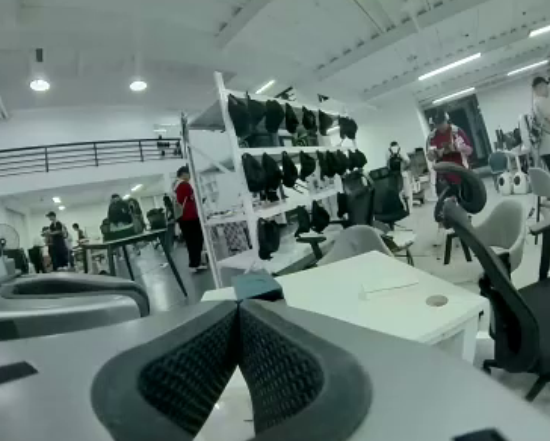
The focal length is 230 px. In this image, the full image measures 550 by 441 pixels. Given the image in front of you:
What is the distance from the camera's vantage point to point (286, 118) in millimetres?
1730

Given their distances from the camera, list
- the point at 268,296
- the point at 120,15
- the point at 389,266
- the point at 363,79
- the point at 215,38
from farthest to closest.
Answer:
the point at 363,79 → the point at 215,38 → the point at 120,15 → the point at 389,266 → the point at 268,296

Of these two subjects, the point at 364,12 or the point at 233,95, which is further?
the point at 364,12

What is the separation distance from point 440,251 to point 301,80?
10.521ft

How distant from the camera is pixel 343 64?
9.716ft

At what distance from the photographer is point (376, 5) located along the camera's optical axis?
186.2cm

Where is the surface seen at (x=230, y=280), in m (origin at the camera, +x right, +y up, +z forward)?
(-0.342, -0.477, 1.776)

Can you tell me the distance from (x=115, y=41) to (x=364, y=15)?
2.776 meters

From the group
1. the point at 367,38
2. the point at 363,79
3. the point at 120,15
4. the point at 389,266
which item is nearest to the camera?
the point at 389,266

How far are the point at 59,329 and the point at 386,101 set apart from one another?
543.7 centimetres

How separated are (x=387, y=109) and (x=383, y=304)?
4.842 metres

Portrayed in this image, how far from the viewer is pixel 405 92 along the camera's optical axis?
3933 millimetres

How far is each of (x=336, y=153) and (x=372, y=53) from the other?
1.837m

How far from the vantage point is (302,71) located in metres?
3.191

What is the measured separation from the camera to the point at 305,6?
1.760 metres

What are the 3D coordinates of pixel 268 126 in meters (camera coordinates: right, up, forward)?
(-0.038, 0.700, 1.612)

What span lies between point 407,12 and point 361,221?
2.761 m

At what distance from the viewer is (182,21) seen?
153.3 centimetres

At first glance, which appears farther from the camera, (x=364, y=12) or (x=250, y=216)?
(x=364, y=12)

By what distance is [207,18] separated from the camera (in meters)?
1.600

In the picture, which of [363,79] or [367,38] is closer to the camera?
[367,38]

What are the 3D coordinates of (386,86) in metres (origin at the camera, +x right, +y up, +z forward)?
(2.326, 2.596, 4.011)

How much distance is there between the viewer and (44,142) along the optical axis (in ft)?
13.257
